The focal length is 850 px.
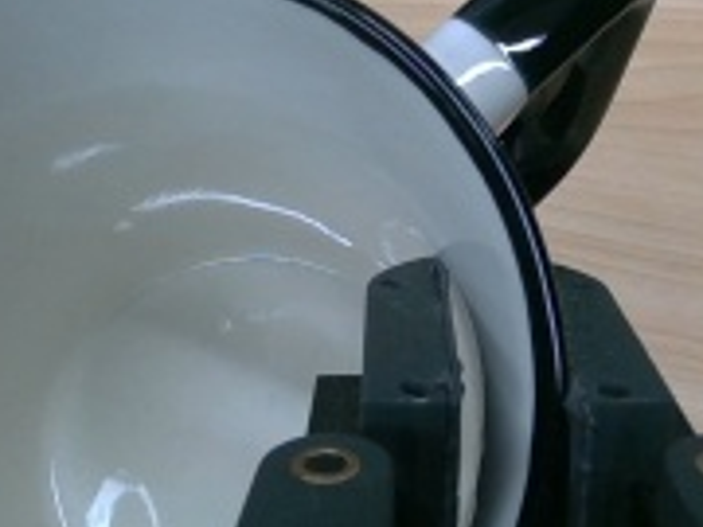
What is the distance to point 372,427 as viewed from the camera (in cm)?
7.4

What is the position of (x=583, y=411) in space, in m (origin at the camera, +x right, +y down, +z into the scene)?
(0.021, 0.013, 0.073)

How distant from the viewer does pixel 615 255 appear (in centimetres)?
23.1

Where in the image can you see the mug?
(68, 337)

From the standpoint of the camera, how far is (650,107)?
25.2 centimetres

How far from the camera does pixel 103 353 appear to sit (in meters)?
0.144

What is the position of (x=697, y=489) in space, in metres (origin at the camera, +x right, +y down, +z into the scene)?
(0.027, 0.018, 0.064)

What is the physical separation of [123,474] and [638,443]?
0.098m

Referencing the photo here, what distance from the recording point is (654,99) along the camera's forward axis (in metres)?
0.253

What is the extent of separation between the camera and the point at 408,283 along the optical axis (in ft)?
0.312

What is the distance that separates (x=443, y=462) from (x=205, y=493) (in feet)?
0.264

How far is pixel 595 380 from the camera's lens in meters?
0.076

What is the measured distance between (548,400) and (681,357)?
0.488 feet

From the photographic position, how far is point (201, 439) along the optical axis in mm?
146
